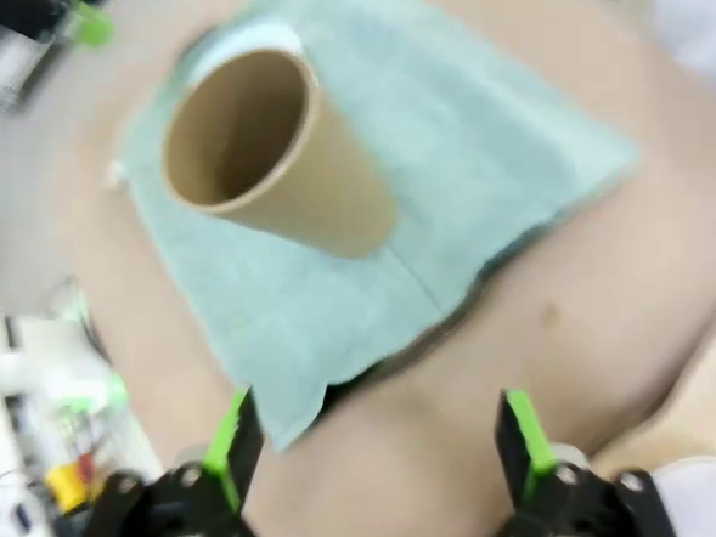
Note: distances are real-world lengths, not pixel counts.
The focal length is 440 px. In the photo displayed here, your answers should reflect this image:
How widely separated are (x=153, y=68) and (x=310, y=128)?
470 millimetres

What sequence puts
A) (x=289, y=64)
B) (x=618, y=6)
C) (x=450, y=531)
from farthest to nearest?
(x=618, y=6)
(x=450, y=531)
(x=289, y=64)

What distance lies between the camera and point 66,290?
681 mm

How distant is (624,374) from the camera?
24.9 cm

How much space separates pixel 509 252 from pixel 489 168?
62 mm

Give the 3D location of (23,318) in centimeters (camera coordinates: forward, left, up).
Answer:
(50.3, 48.3, -6.6)

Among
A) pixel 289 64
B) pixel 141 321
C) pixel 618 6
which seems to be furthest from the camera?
pixel 141 321

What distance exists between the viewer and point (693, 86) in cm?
26.0

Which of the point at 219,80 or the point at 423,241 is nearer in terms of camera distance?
the point at 219,80

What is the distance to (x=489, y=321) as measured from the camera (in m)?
0.29

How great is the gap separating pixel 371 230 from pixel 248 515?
0.861 feet

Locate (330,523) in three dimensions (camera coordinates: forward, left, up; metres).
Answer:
(0.303, 0.023, -0.198)

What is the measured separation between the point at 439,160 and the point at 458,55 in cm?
10.8

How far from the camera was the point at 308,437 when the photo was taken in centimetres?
32.3

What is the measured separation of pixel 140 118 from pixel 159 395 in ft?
1.12

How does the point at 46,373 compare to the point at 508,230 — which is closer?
the point at 508,230

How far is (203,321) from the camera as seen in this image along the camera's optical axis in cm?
34.9

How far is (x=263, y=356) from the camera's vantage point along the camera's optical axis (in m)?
0.33

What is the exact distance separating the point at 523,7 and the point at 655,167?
186mm

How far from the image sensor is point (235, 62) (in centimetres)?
20.5

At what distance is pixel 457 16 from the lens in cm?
35.0

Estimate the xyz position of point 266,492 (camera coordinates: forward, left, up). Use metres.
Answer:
(0.328, 0.077, -0.185)

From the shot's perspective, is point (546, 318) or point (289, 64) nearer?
point (289, 64)
